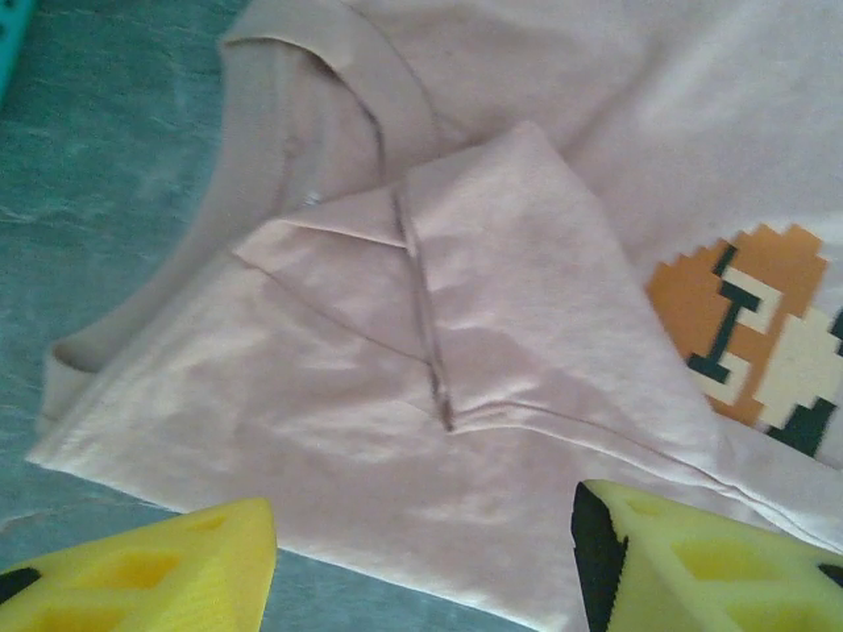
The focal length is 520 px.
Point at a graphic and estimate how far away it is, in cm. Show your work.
Location: (761, 352)
Edges: (724, 241), (806, 453)
Apparent size = sqrt((806 - 724)^2 + (453 - 241)^2) = 227 px
Real size: about 10.6 cm
Depth = focal length * real size / apparent size = 520 * 10.6 / 227 = 24.3 cm
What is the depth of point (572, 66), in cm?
21.1
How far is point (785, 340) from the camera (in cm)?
23.0
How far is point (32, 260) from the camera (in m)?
0.194
